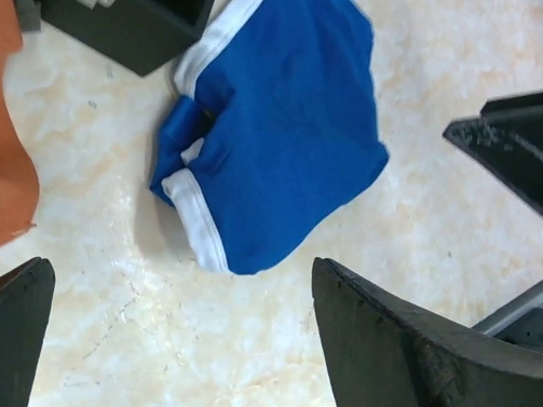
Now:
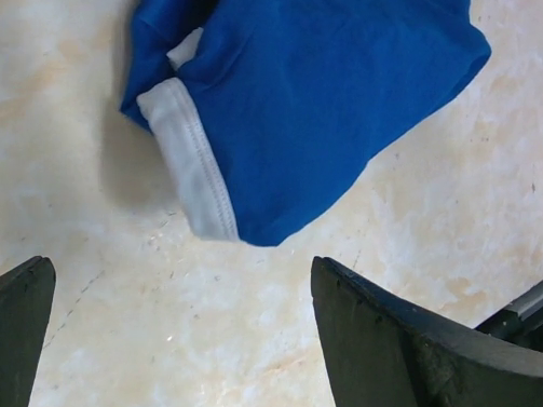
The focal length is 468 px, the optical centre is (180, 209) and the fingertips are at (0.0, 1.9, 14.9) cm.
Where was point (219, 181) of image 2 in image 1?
[215, 232]
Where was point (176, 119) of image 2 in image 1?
[187, 193]
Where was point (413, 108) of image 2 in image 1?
[341, 189]
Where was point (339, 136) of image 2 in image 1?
[292, 207]
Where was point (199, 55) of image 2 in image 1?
[201, 155]
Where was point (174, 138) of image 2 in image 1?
[186, 205]
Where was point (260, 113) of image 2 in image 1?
[240, 191]
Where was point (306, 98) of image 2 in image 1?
[268, 182]
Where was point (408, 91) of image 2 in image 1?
[336, 178]
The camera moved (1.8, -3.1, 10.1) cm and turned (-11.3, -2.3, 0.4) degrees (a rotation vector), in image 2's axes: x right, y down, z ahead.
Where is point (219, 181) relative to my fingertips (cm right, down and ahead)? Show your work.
Same point in image 1: (215, 232)
Lens distortion: small
With the camera's turn undone = (215, 232) rotated by (11.3, 2.3, -0.4) degrees = (234, 139)
Disparity in y = 139 - 181 = -42 px
Pixels from centre = 139 - 209 = -70 px
Depth = (focal length × move down - pixels from centre × move ahead) / disparity = (468 × (-3.1) - (-70) × 10.1) / (-42) = (-1450.8 - (-707)) / (-42) = -743.8 / (-42) = 17.7 cm
Right of the camera = (x - centre x) × depth / focal length = (219 - 180) × 17.7 / 468 = 1.5 cm
Down from the camera = (y - centre y) × depth / focal length = (181 - 209) × 17.7 / 468 = -1.1 cm
Offset = (right, down, depth) - fingertips = (1.5, -1.1, 17.7) - (0.0, 1.9, 14.9) = (1.5, -3.0, 2.8) cm
Is that point where the fingertips would close? no
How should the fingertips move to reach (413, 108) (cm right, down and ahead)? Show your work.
Same point in image 1: (341, 189)
Lens distortion: small
With the camera's turn undone = (341, 189) rotated by (11.3, 2.3, -0.4) degrees = (367, 92)
Disparity in x = 367 - 413 = -46 px
Pixels from centre = 367 - 180 = 187 px
Depth = (focal length × move right - pixels from centre × move ahead) / disparity = (468 × 1.8 - 187 × 10.1) / (-46) = (842.4 - 1888.7) / (-46) = -1046.3 / (-46) = 22.7 cm
Right of the camera ≈ 11.4 cm
Down from the camera ≈ -5.0 cm
Offset = (right, down, depth) - fingertips = (11.4, -5.0, 22.7) - (0.0, 1.9, 14.9) = (11.4, -6.9, 7.8) cm
Is that point where the fingertips would close? no
